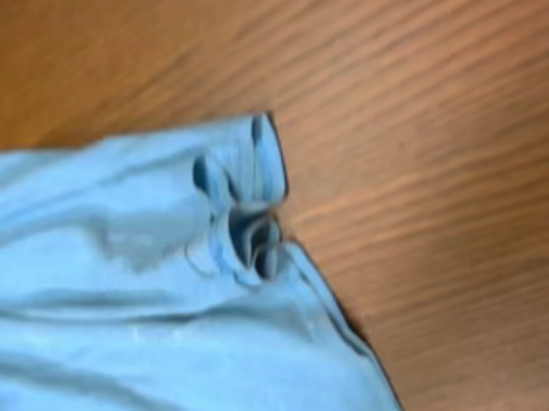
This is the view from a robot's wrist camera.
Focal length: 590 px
What is the depth value of pixel 42,353?

16.4 inches

What is the depth value of pixel 383,133?

13.4 inches

What is the depth value of pixel 115,67?

14.7 inches

What is the depth value of pixel 319,359?

14.5 inches

